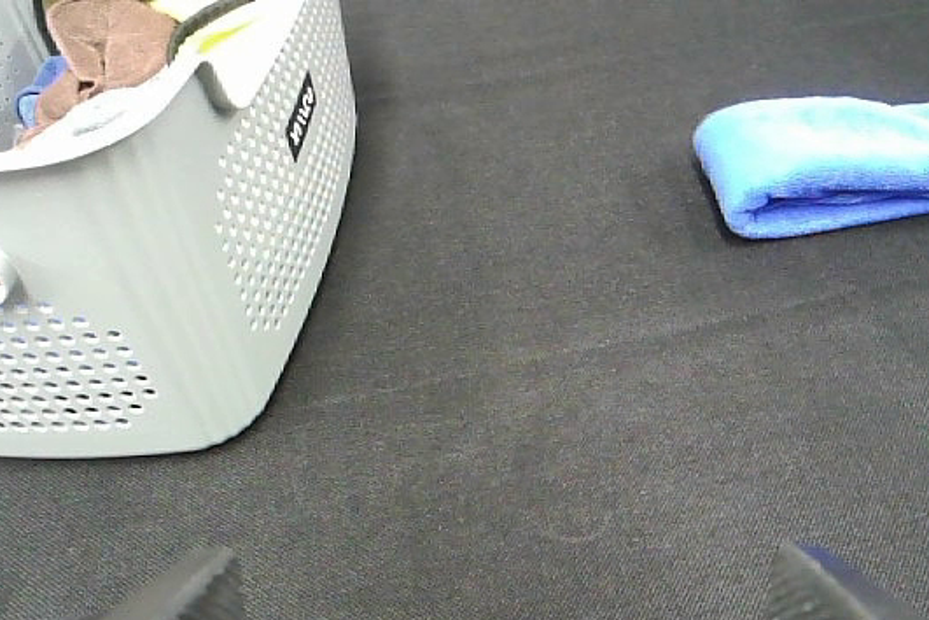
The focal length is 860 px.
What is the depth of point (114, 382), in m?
0.391
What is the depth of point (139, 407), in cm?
40.8
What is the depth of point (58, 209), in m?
0.310
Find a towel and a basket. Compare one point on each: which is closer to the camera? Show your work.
Towel: at (809, 165), depth: about 49.7 cm
Basket: at (154, 244), depth: about 34.3 cm
Depths: 34.3 < 49.7
Closer to the camera: basket
